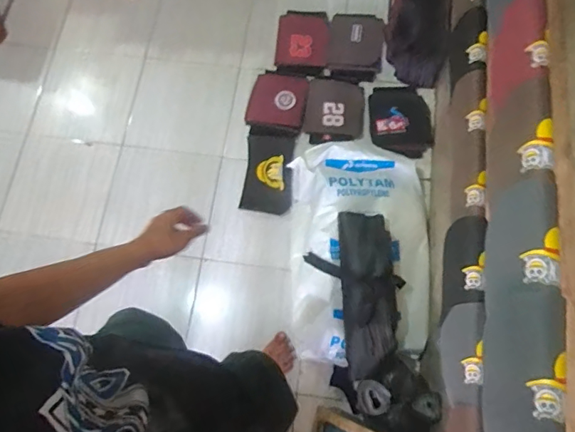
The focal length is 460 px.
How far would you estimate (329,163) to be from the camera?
1.627 meters

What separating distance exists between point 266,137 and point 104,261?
121.7cm

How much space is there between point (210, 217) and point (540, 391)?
4.511 ft

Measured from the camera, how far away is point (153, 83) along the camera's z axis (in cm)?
197.5

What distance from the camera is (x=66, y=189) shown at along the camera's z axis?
184.4 centimetres

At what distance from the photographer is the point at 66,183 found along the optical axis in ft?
6.062

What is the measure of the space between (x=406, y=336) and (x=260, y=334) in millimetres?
498

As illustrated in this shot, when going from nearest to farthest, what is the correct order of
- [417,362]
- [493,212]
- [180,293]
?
[493,212], [417,362], [180,293]

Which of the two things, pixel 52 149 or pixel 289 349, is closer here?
pixel 289 349

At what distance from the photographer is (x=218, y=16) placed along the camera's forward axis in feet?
6.634

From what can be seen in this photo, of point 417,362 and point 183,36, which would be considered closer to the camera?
point 417,362

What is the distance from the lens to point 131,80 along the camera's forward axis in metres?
2.053

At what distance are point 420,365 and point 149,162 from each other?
1236 millimetres

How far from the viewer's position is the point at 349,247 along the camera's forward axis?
147.2 centimetres

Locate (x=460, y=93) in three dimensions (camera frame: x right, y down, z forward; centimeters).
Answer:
(63.2, -44.7, 168.3)

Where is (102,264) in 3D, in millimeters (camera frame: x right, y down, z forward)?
(-261, 68, 651)

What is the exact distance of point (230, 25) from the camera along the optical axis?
198.5cm

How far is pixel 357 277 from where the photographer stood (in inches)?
57.36

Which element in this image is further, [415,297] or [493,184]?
[415,297]

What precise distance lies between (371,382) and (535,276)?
843 mm

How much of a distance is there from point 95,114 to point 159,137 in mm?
388

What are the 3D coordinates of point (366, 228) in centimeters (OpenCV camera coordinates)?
(25.0, 4.0, 146.0)

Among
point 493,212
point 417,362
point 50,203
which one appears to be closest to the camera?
point 493,212
